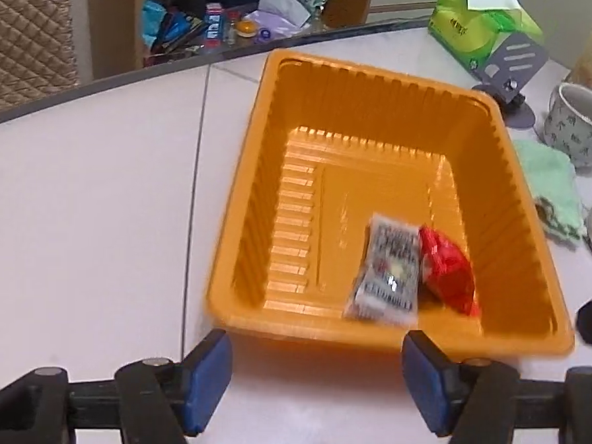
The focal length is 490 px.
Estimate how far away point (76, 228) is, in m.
0.33
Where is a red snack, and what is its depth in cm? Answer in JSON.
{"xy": [447, 268], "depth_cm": 31.4}
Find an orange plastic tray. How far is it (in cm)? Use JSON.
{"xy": [344, 143], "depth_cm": 45.0}
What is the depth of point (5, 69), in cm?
84.2
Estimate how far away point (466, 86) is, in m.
0.58
